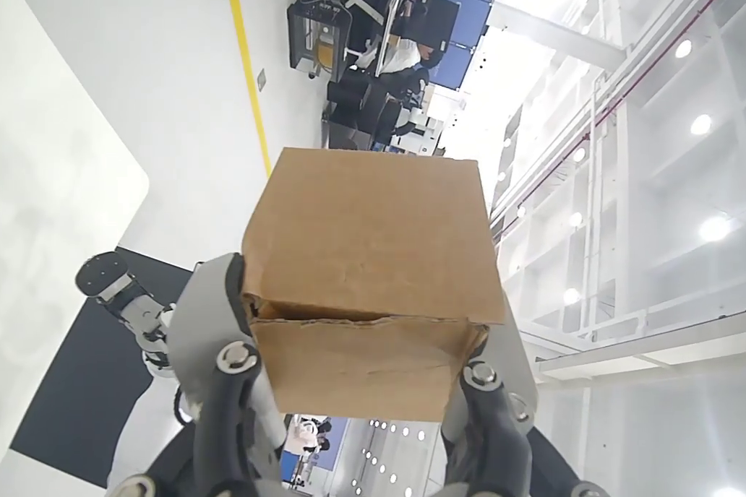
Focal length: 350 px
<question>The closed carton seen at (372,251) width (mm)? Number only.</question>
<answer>74</answer>
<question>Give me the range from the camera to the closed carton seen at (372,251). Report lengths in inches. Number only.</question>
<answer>4</answer>
